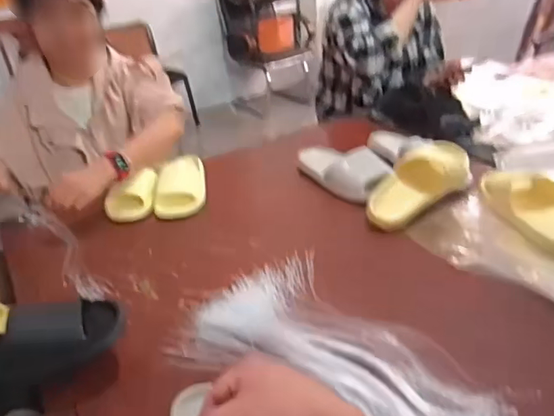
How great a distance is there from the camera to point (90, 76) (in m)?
1.17

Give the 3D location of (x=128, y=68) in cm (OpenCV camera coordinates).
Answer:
(-37.1, -34.3, 121.7)

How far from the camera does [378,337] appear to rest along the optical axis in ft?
2.12

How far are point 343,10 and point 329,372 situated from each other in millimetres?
1201

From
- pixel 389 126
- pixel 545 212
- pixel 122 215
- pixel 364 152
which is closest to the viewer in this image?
pixel 545 212

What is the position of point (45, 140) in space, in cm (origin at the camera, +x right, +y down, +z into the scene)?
(-57.0, -16.3, 117.7)

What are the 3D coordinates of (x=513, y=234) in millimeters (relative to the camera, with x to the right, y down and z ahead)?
(394, 48, 837)

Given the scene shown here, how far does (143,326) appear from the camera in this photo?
71.2 cm

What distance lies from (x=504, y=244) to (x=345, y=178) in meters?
0.33

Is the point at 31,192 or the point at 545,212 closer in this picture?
the point at 545,212

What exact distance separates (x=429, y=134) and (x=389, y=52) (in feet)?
0.90

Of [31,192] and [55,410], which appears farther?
[31,192]

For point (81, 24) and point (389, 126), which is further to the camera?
point (389, 126)

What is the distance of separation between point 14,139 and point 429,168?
3.117ft

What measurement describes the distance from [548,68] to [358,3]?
0.75 m

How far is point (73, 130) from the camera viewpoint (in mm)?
1197

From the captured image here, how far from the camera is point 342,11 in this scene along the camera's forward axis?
1500mm

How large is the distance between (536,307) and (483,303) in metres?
0.07

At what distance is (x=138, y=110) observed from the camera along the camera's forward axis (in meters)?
1.16

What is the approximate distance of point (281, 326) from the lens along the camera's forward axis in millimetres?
672

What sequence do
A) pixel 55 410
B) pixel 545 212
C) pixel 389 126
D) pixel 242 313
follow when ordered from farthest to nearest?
pixel 389 126 > pixel 545 212 > pixel 242 313 > pixel 55 410

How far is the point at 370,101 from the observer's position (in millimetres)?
1542

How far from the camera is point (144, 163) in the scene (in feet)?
3.42
